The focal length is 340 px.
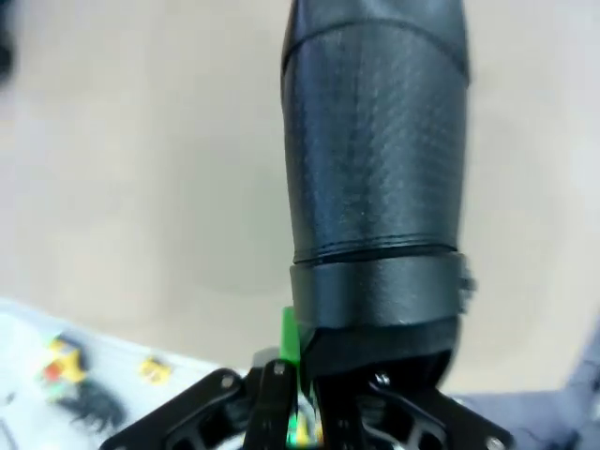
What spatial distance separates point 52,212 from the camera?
326 mm

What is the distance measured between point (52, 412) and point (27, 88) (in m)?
0.922

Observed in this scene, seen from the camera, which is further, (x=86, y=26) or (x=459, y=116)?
(x=86, y=26)

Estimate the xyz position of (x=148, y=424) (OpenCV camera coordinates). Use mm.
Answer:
(-41, 52, 76)

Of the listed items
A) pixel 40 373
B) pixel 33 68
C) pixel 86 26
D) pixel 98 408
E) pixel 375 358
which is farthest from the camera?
pixel 98 408

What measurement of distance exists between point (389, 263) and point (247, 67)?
8.54 inches

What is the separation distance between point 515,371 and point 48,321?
866 millimetres

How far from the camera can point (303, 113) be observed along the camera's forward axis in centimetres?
10.6

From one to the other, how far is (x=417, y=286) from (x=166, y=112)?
0.851 feet

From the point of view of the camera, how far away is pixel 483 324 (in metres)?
0.292

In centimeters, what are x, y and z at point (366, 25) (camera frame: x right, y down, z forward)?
(2.1, -6.4, 9.2)

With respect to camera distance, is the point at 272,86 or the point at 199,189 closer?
the point at 272,86

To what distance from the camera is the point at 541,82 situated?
0.211 meters

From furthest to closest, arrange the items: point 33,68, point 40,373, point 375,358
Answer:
point 40,373 → point 33,68 → point 375,358

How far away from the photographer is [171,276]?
12.83 inches

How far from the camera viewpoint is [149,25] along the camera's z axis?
0.242 metres

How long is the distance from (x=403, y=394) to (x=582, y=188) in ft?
0.925

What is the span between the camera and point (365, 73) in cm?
9.5

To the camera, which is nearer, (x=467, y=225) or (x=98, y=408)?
(x=467, y=225)

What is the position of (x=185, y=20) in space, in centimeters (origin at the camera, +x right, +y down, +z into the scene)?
(-9.7, -17.9, 23.8)

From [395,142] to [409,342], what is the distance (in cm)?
6.0

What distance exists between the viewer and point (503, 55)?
211mm

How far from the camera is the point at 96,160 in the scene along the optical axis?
0.967 ft
